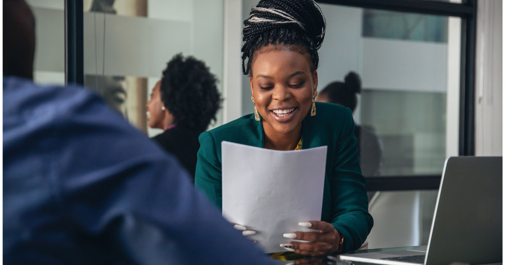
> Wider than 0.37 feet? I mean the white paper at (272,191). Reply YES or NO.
YES
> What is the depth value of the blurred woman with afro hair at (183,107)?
roughly 6 feet
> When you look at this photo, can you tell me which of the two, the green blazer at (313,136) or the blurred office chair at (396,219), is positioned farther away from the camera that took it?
the blurred office chair
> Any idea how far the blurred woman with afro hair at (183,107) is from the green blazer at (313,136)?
roughly 2 feet
